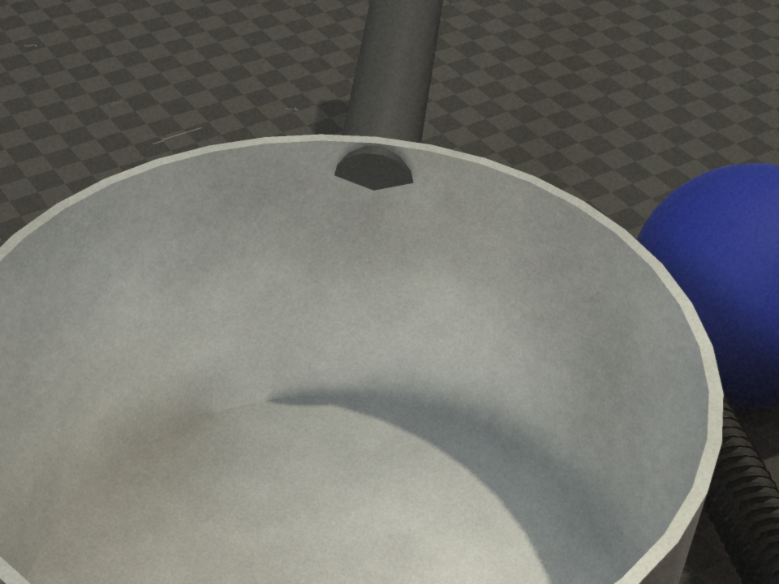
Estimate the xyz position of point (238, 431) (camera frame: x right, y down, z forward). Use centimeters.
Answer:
(-4.4, 4.1, 40.1)

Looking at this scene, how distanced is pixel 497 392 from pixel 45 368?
5.04 inches

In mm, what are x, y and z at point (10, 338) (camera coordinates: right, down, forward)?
(-91, 11, 327)

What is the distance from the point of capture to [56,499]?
36.8cm

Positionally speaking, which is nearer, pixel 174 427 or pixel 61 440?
pixel 61 440

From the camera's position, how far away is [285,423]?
0.40 meters

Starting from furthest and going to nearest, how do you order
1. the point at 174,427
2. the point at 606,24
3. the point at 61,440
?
the point at 606,24 → the point at 174,427 → the point at 61,440

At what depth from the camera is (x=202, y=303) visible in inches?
14.95

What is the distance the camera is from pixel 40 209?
48.8 centimetres

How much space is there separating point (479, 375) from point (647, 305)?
79 mm

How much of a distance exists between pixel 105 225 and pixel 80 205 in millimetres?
11

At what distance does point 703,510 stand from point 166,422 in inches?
6.19

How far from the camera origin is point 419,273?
0.38 meters

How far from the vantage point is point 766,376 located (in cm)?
38.3

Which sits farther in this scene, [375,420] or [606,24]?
[606,24]

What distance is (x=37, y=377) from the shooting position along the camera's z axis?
0.34 m

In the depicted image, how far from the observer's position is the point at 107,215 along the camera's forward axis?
0.34 meters

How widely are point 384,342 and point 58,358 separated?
9.7 cm

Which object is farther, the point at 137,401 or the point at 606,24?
the point at 606,24

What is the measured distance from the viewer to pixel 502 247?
0.36 m

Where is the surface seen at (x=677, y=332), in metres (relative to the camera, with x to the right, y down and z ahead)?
(0.066, 0.009, 0.313)

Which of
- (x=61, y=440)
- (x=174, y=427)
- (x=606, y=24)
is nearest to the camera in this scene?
(x=61, y=440)

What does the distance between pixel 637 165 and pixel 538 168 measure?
0.04m
